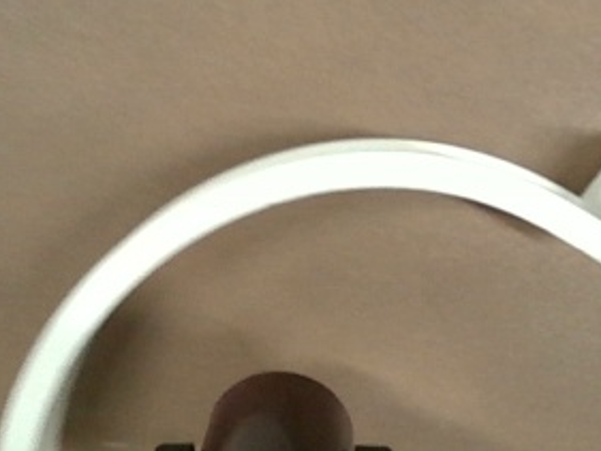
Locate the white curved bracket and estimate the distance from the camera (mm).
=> (276,182), 156 mm
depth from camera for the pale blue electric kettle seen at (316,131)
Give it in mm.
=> I can't find the pale blue electric kettle in this picture.
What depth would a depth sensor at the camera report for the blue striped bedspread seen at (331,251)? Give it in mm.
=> I can't see the blue striped bedspread here.
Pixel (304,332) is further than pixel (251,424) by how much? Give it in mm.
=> 41 mm
